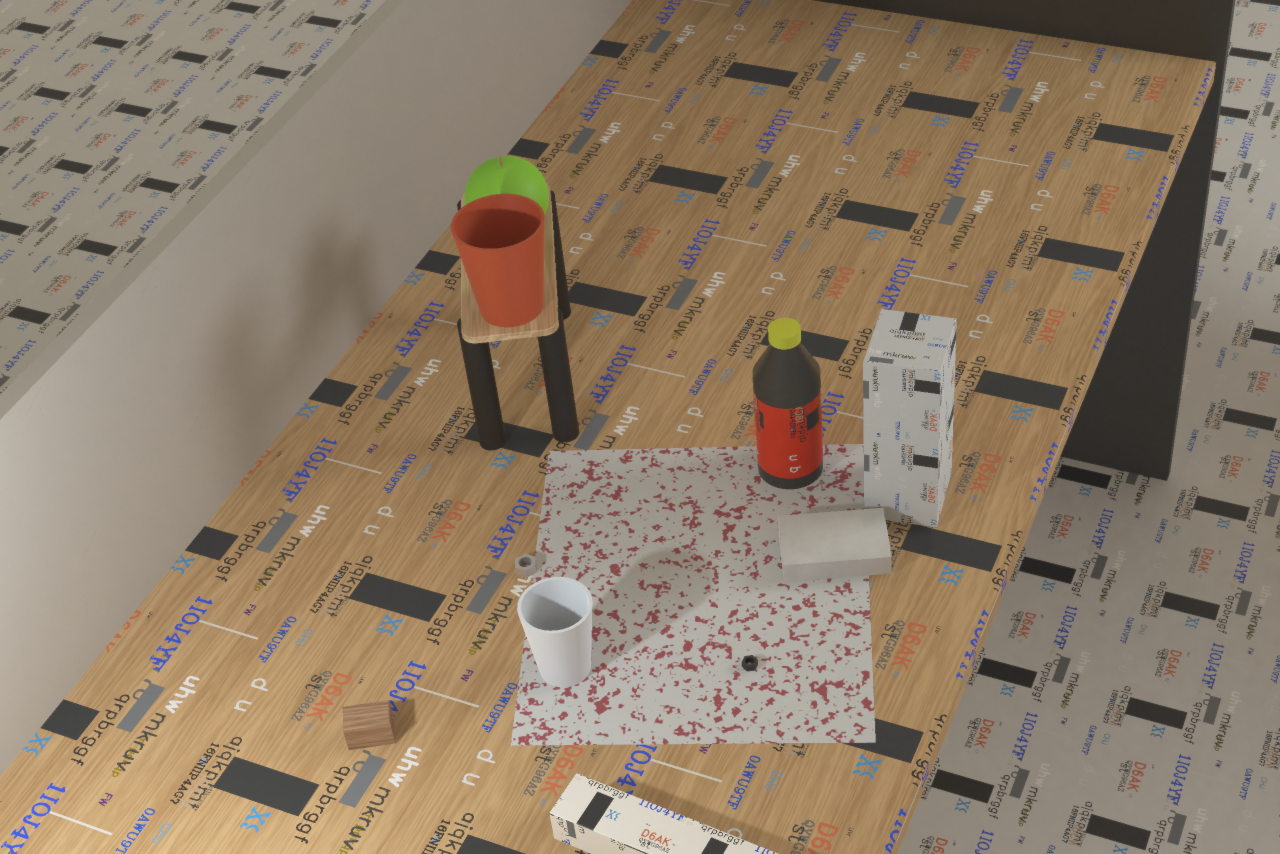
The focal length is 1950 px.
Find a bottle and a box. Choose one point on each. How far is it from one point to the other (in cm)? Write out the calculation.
Bottle: at (788, 409), depth ≈ 182.4 cm
Box: at (834, 544), depth ≈ 180.4 cm
Difference across the image ≈ 13.1 cm
Depth difference = 182.4 - 180.4 = 2.0 cm
Distance = √(difference across the image² + depth difference²) = √(13.1² + 2.0²) = 13.3 cm
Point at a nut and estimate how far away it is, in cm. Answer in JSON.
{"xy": [525, 561], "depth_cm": 184.8}
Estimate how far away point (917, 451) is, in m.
1.781
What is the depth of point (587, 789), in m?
1.607
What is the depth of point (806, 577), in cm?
180.3
